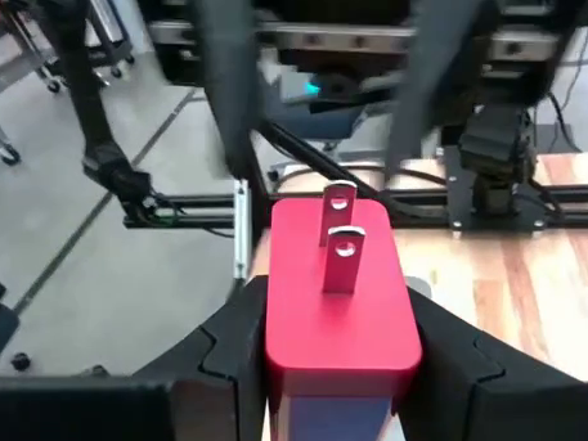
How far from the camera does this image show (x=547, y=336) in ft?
1.616

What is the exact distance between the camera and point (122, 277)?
1.914 metres

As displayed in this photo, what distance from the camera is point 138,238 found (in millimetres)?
2102

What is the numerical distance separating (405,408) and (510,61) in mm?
163

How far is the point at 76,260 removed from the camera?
2068mm

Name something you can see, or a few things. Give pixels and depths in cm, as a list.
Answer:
- red plug block (335,305): 7.9 cm

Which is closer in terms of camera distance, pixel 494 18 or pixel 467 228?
pixel 494 18

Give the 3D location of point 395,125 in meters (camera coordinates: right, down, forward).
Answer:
(0.034, -0.032, 0.140)

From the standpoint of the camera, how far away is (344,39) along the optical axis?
0.599 ft

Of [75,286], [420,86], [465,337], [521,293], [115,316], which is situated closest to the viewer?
[465,337]

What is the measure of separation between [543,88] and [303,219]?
14.4cm

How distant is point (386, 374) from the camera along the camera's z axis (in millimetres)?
72

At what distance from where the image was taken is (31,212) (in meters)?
2.487

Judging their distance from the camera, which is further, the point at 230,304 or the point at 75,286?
the point at 75,286

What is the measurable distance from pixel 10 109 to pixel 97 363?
3397 mm

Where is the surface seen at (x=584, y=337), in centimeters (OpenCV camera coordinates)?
(33.5, 13.5, 48.2)

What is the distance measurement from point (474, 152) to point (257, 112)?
0.454 meters

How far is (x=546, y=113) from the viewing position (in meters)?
2.117
